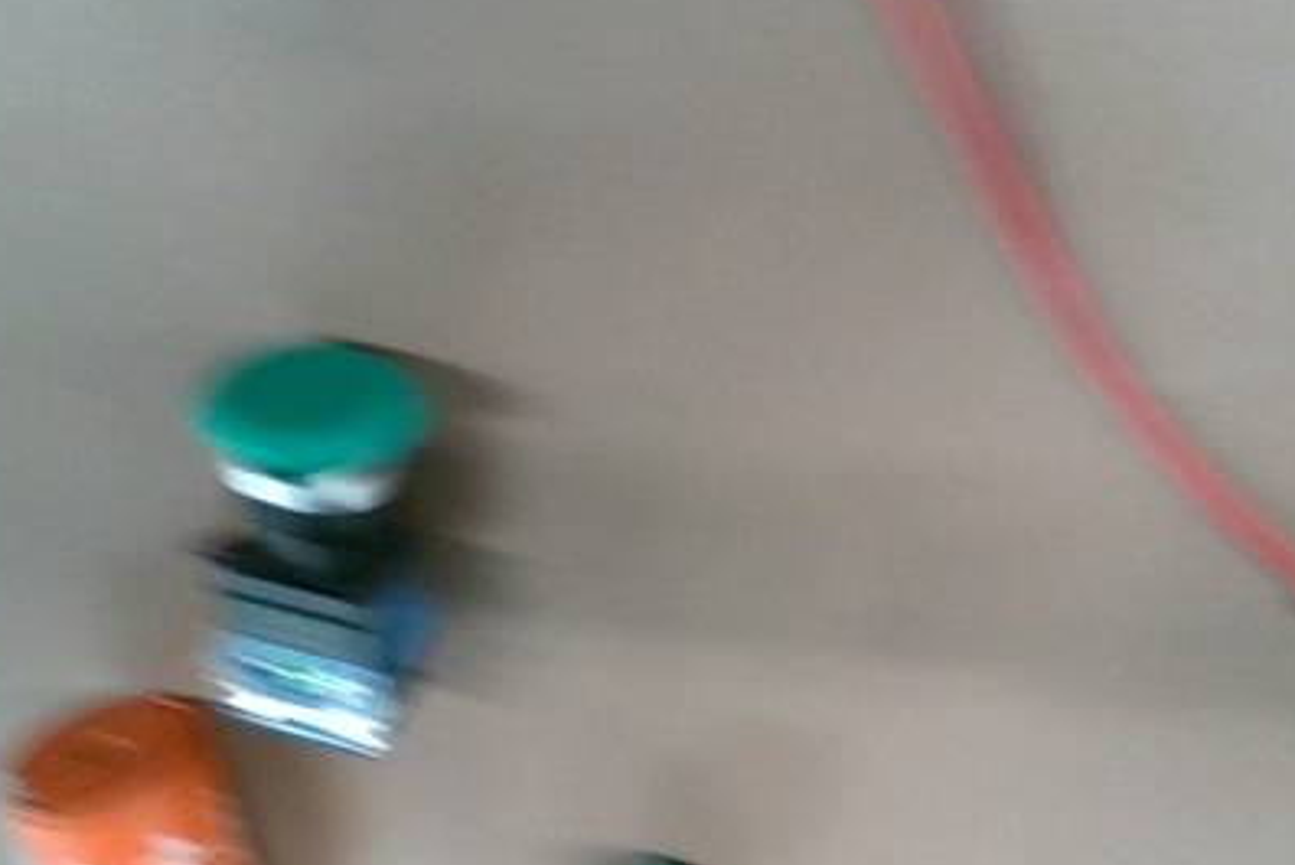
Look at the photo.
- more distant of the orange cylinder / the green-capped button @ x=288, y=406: orange cylinder
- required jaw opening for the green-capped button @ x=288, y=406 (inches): 1.6
